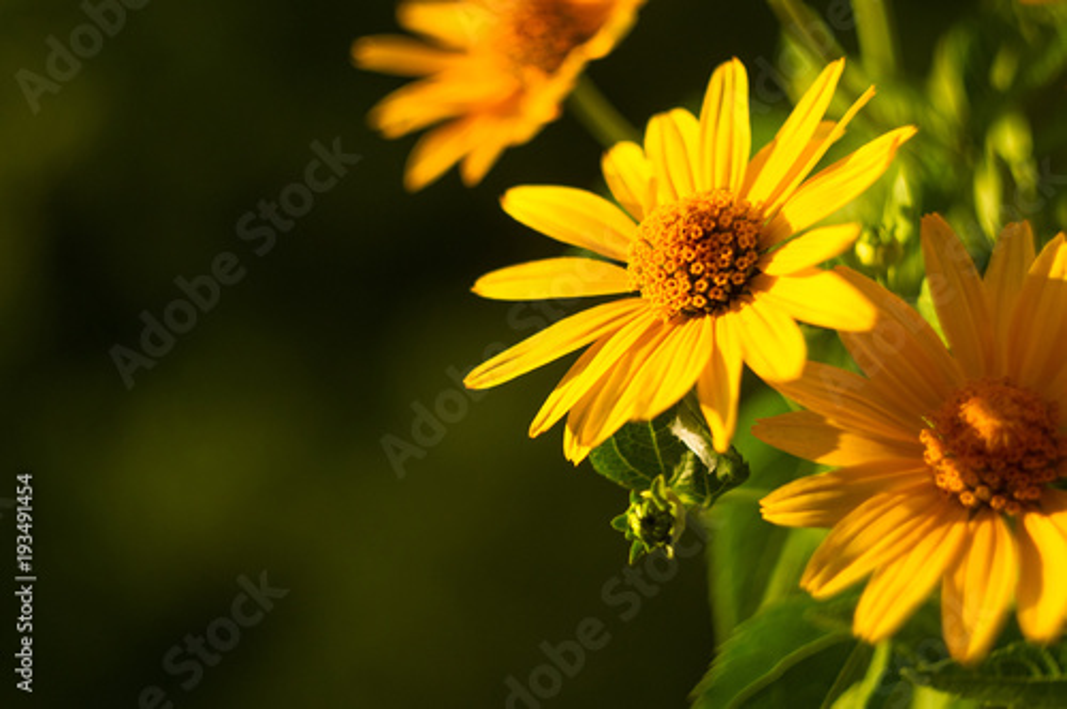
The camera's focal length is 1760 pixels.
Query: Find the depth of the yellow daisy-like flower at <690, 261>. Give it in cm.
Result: ~22.6 cm
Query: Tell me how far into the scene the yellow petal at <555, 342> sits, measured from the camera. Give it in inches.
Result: ~8.6 in
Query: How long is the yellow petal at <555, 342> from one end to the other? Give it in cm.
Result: ~2.5 cm
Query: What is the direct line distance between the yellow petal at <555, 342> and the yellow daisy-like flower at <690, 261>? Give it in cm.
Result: ~2.1 cm
